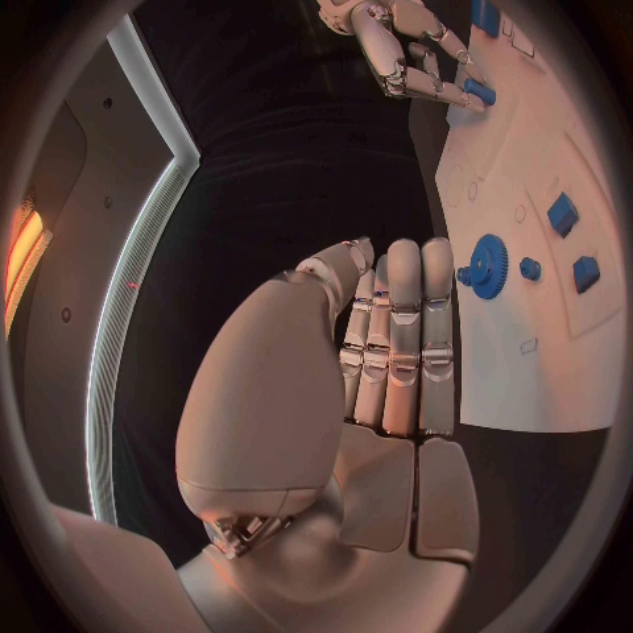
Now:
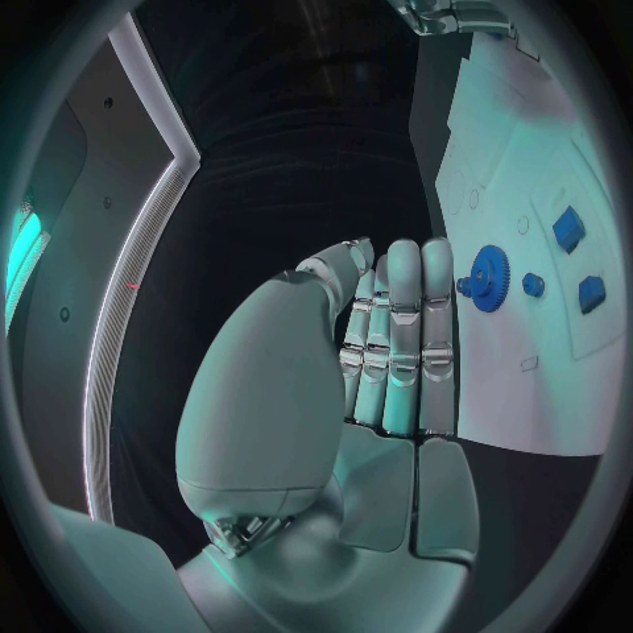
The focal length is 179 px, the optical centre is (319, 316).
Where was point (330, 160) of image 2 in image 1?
[330, 156]
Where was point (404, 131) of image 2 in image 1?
[403, 127]
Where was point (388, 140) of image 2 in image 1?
[387, 136]
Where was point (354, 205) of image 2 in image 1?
[354, 200]
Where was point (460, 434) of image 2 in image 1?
[463, 420]
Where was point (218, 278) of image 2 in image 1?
[219, 276]
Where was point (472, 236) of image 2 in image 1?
[471, 227]
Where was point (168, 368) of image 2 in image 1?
[169, 366]
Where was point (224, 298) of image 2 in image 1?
[226, 295]
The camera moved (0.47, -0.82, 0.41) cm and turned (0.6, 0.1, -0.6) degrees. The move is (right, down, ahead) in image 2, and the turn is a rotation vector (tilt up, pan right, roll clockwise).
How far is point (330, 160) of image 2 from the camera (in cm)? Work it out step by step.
Match in image 1: (330, 156)
Lens distortion: too large to triangulate
Estimated depth: about 79.8 cm
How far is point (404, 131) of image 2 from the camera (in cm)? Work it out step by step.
Match in image 1: (403, 127)
Lens distortion: too large to triangulate
Estimated depth: about 74.0 cm
